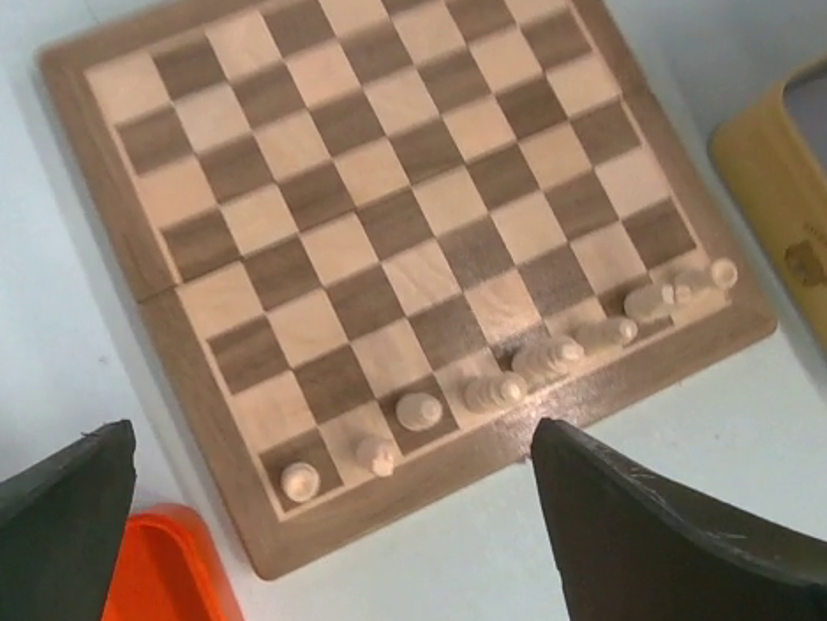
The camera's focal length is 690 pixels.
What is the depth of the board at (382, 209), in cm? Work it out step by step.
True size ~ 28.5 cm
Edge pixels: (145, 321), (646, 86)
Size in pixels = sqrt((646 - 145)**2 + (321 - 86)**2) = 553 px
Distance from the camera = focal length * true size / size in pixels = 690 * 28.5 / 553 = 35.6 cm
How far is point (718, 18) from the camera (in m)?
0.40
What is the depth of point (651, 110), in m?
0.36
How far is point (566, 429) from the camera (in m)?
0.13
